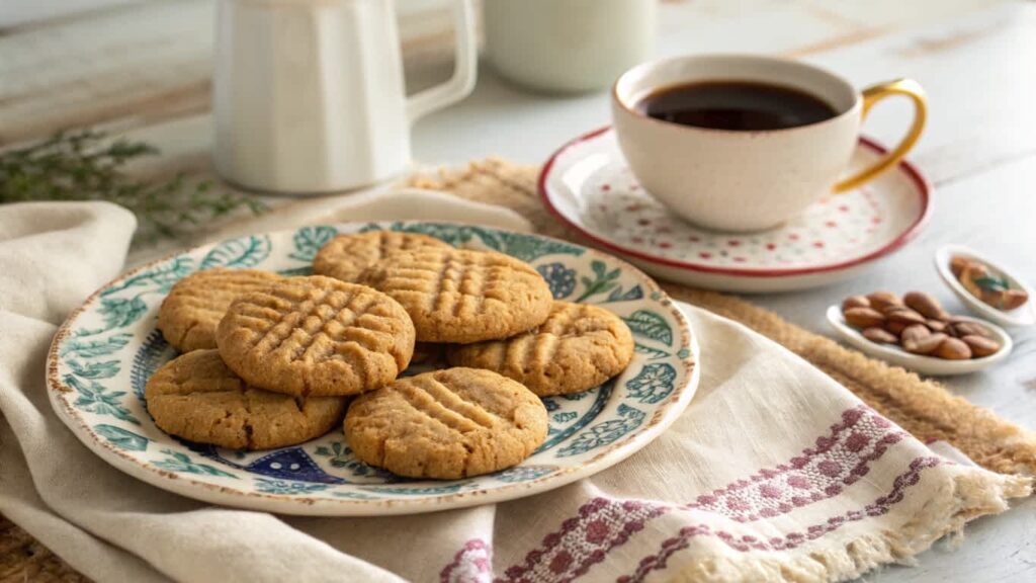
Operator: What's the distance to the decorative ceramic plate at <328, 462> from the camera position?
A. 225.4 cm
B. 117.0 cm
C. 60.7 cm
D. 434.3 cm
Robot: C
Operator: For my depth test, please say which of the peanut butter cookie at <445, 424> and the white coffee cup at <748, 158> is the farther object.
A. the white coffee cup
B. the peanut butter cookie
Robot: A
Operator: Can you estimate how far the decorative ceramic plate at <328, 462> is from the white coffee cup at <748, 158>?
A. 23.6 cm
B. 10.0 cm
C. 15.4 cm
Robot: A
